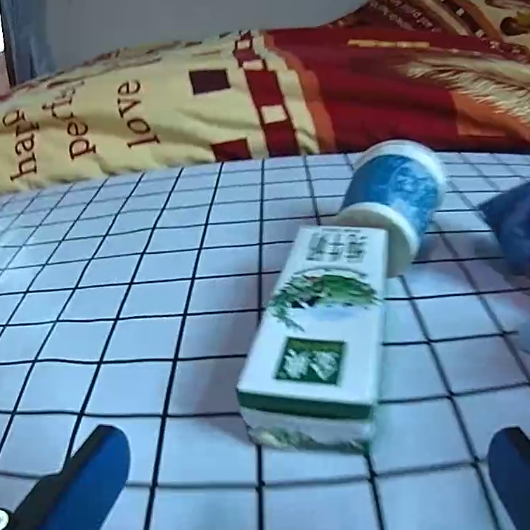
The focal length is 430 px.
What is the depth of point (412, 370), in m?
0.209
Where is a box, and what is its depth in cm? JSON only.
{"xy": [311, 372], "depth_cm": 16.3}
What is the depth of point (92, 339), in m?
0.235
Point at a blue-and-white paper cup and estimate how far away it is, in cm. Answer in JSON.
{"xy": [396, 188], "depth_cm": 25.2}
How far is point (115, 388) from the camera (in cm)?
20.5
